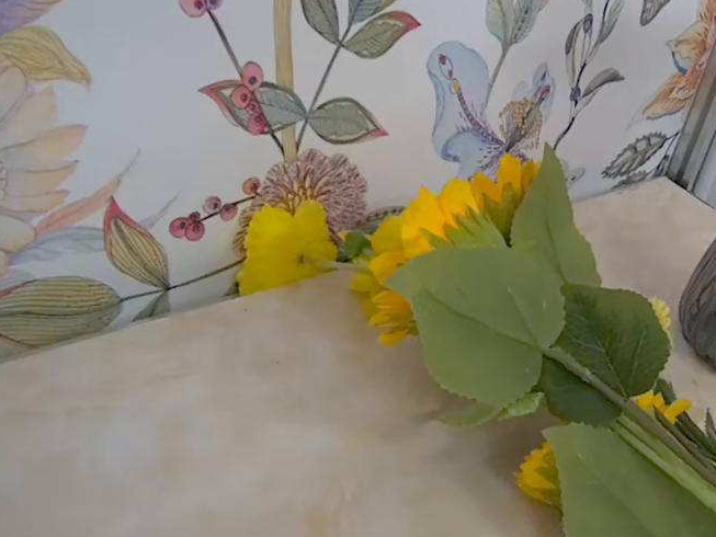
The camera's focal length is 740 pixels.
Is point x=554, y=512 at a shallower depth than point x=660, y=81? yes
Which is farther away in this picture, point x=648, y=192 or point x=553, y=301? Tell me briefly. Looks like point x=648, y=192.
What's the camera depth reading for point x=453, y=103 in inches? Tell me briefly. Close to 20.4 in.
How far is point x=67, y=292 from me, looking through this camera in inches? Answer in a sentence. I'd estimate 17.1 in.
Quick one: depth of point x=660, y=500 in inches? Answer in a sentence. The depth is 12.3 in.
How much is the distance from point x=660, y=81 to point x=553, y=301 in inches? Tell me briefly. Straight line: 16.3 in.
